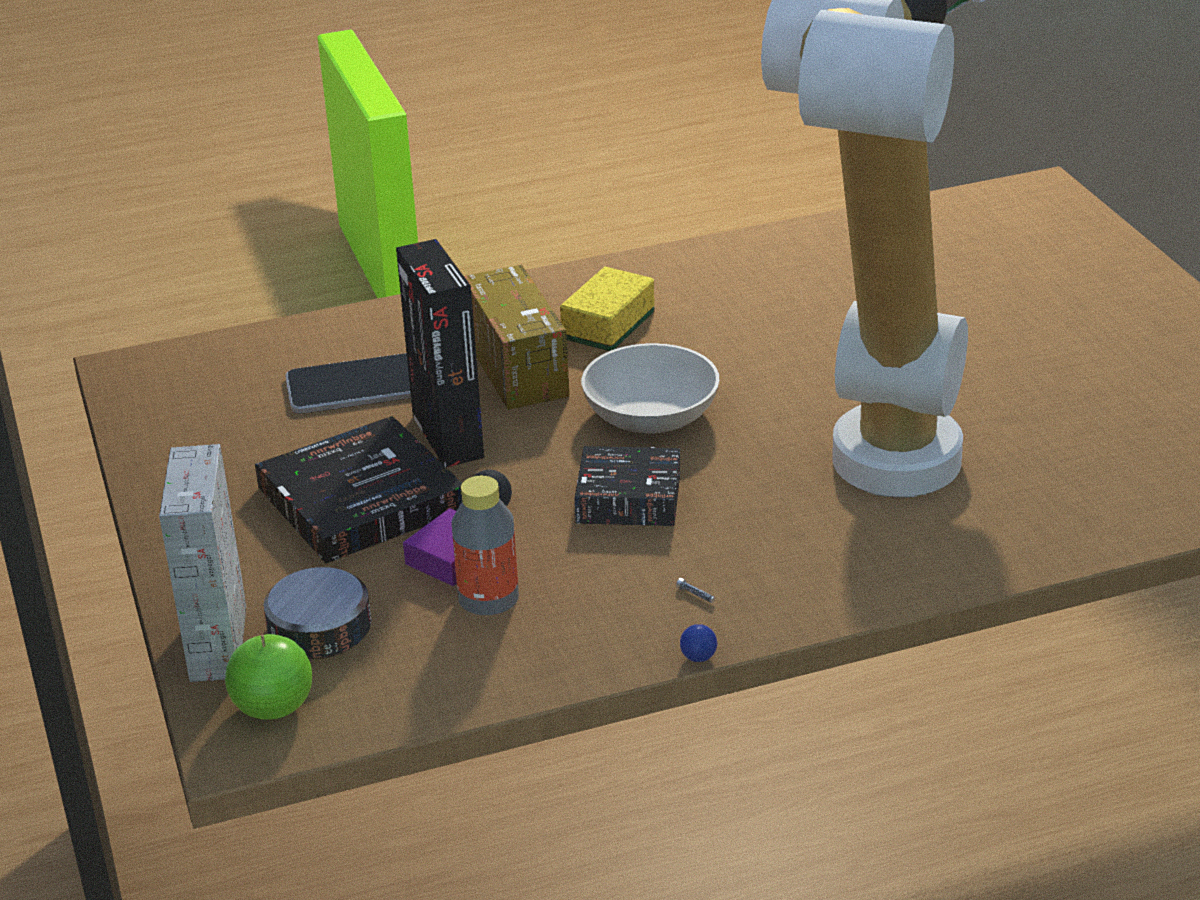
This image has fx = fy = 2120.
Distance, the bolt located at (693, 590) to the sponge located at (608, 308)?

1.4 feet

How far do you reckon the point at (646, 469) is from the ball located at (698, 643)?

0.8 feet

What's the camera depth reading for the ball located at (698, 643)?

5.5 feet

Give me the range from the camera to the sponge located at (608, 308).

6.9 feet

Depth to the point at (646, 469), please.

6.1 feet

